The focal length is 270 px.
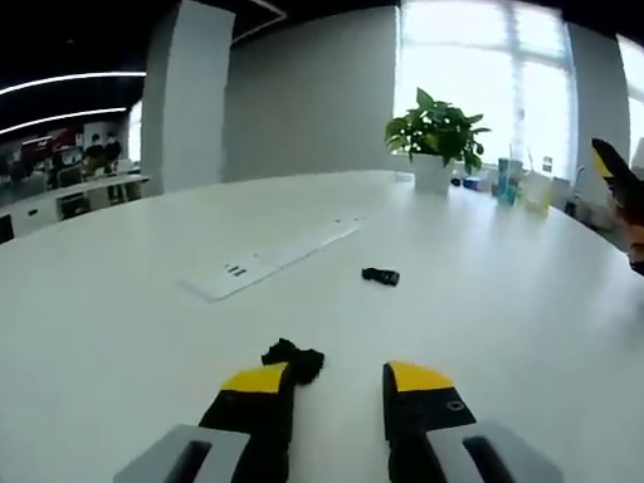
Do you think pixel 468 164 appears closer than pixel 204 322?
No

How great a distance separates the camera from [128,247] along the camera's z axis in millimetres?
277

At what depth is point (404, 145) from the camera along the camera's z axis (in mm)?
909

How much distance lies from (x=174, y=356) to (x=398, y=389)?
0.12 metres

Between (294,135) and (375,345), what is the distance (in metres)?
3.10

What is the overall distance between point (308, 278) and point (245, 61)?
13.314 ft

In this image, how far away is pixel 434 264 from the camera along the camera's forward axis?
25.9 cm

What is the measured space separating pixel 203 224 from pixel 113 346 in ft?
0.91

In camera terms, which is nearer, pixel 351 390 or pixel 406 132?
pixel 351 390

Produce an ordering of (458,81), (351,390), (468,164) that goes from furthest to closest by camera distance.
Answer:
(458,81) → (468,164) → (351,390)

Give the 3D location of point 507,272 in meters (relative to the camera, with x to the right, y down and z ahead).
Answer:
(0.202, 0.033, 0.238)

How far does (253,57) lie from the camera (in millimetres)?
3014

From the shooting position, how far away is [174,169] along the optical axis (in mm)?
2512

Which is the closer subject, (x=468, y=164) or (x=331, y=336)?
(x=331, y=336)

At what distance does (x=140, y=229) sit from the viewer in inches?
13.69

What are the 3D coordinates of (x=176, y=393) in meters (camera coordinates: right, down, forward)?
(-0.071, 0.073, 0.100)

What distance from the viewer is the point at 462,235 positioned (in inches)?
14.24

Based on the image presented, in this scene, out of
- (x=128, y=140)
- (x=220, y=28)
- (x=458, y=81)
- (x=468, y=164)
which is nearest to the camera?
(x=468, y=164)

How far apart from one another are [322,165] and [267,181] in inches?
81.16

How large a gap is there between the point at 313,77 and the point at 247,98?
1129 mm

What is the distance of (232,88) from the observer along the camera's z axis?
334.0cm

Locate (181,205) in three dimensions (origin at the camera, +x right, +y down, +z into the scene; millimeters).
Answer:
(-303, -77, 516)

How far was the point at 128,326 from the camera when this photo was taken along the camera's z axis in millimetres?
141
